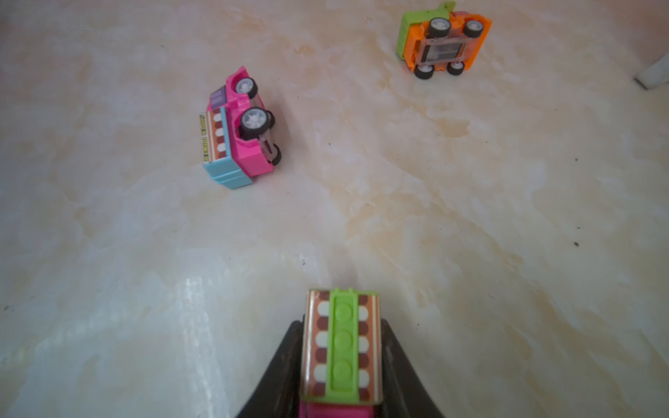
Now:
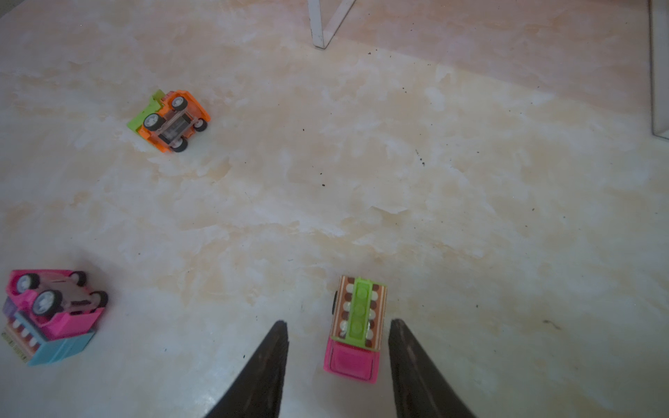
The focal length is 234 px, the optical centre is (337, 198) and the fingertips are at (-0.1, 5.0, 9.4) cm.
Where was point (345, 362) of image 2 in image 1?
out of view
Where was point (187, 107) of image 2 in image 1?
[474, 39]
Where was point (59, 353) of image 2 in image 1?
[224, 176]
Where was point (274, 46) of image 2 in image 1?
[578, 46]
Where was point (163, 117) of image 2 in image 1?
[450, 30]
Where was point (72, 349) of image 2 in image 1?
[231, 182]
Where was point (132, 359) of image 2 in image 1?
[269, 241]
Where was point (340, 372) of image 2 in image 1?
out of view
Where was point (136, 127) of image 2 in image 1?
[415, 21]
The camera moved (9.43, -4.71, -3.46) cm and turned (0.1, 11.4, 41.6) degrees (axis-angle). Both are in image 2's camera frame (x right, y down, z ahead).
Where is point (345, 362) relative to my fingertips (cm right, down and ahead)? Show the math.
In image 1: out of view, so can't triangulate
Estimated depth ≈ 11.3 cm
Right of the camera ≈ 0.4 cm
Down from the camera ≈ 7.4 cm
From the fingertips = (right, down, depth) - fingertips = (0.4, 7.4, 11.3) - (-0.1, 5.0, 9.4) = (0.5, 2.4, 1.9) cm
Would the fingertips close on that exact spot? no
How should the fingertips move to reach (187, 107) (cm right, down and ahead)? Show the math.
In image 1: (474, 39)
Lens distortion: small
With the camera's turn undone = (474, 39) rotated by (-0.1, -11.4, -41.6) degrees = (292, 13)
Parallax in x = 292 - 187 = 105 px
Pixels from centre = 292 - 337 = -45 px
Depth = (focal length · move right - pixels from centre · move ahead) / parallax = (234 · 9.43 - (-45) · (-3.46)) / 105 = (2206.62 - 155.7) / 105 = 2050.92 / 105 = 19.5 cm
Right of the camera ≈ -12.5 cm
Down from the camera ≈ -7.2 cm
From the fingertips = (right, down, depth) - fingertips = (-12.5, -7.2, 19.5) - (-0.1, 5.0, 9.4) = (-12.4, -12.2, 10.1) cm
Would the fingertips close on that exact spot? no
